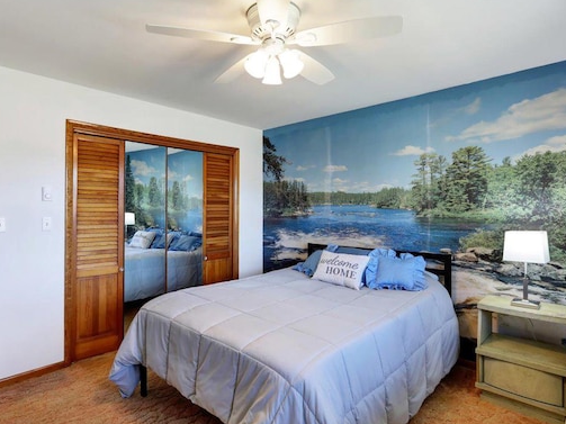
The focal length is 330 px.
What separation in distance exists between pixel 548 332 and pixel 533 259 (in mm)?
702

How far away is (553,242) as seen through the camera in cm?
259

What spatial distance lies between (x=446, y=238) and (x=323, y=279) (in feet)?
3.87

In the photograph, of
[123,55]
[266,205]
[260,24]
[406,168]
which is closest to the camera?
[260,24]

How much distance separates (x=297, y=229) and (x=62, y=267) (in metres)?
2.57

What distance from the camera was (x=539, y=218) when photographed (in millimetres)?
2640

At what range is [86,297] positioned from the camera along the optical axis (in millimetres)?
2949

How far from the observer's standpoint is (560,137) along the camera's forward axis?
8.39 ft

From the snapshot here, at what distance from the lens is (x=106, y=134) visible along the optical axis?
3.03 metres

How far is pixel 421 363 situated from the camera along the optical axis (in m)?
2.26

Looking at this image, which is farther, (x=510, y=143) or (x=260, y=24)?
(x=510, y=143)

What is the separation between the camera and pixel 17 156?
2526 millimetres

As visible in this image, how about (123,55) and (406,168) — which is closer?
(123,55)

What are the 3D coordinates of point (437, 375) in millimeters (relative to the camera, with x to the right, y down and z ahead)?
(1094, 1162, 2433)

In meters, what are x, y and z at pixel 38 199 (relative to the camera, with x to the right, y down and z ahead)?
(-2.03, -0.10, 2.64)

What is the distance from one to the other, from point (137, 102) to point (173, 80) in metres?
0.74

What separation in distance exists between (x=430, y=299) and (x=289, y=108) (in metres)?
2.31

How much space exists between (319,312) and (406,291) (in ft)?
3.02

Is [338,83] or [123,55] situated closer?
[123,55]

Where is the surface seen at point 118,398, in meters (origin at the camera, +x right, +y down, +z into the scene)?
(-1.20, 1.35, 2.36)

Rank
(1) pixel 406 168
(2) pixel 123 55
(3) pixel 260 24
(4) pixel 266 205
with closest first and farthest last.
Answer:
(3) pixel 260 24 < (2) pixel 123 55 < (1) pixel 406 168 < (4) pixel 266 205

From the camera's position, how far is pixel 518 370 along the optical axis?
2.35 metres

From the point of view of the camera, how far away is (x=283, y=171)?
4399mm
